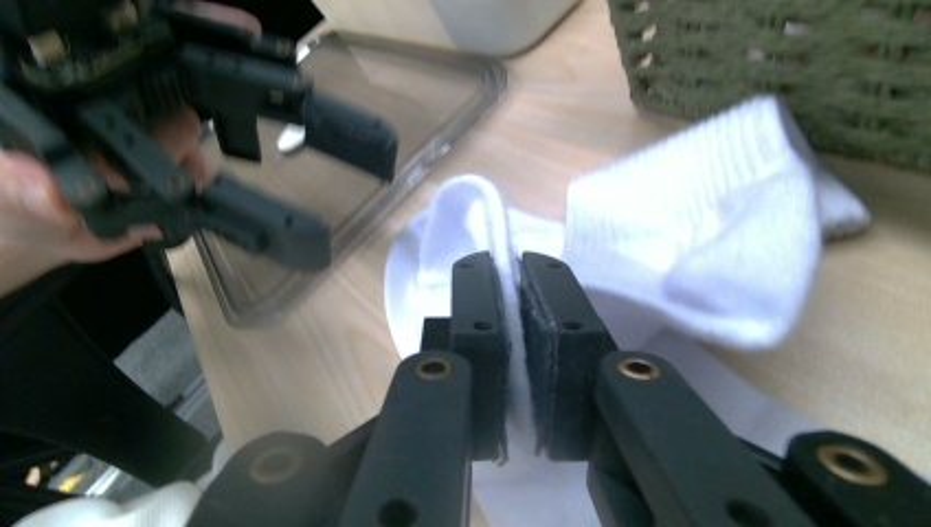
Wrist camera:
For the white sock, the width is 2.3 inches.
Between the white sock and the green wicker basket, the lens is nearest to the white sock.
